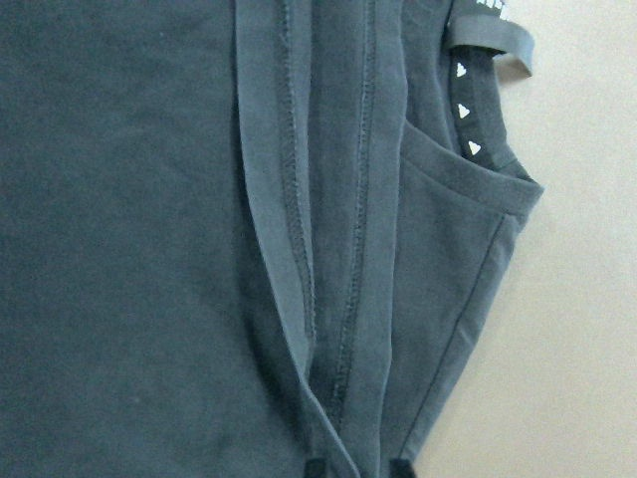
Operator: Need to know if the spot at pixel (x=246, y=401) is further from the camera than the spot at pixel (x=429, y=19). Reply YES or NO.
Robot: NO
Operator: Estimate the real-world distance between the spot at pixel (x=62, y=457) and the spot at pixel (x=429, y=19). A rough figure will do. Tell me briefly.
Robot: It comes to 24cm.
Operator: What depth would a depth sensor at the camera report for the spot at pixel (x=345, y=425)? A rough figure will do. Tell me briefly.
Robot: 18cm, roughly.
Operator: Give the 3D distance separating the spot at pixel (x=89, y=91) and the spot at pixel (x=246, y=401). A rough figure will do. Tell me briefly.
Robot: About 14cm, straight-line.
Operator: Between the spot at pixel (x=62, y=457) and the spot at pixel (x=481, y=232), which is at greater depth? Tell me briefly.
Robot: the spot at pixel (x=481, y=232)
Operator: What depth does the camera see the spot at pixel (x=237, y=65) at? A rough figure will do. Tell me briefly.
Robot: 19cm.
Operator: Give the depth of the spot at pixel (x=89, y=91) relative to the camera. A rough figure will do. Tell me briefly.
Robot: I'd estimate 18cm.
